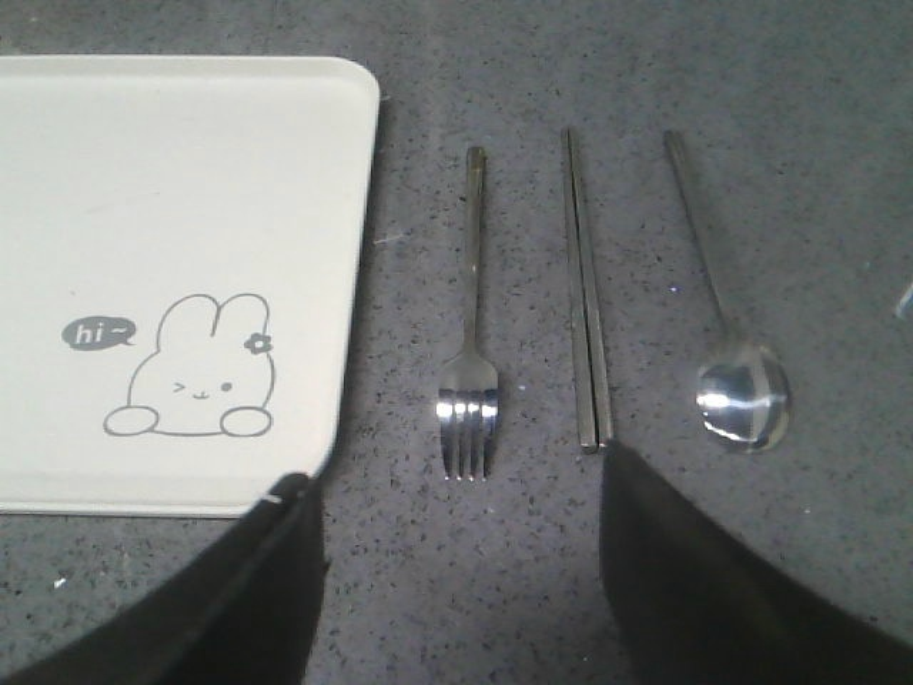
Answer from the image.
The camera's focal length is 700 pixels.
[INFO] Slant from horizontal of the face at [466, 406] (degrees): 4°
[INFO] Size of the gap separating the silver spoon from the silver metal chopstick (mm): 36 millimeters
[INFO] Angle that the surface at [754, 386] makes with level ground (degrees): 0°
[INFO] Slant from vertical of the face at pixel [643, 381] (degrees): 90°
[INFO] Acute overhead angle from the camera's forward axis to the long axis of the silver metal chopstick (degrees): 4°
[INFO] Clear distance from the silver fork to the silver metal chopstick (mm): 32 millimeters
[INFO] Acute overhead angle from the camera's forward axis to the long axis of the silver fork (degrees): 3°
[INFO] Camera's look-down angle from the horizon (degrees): 57°
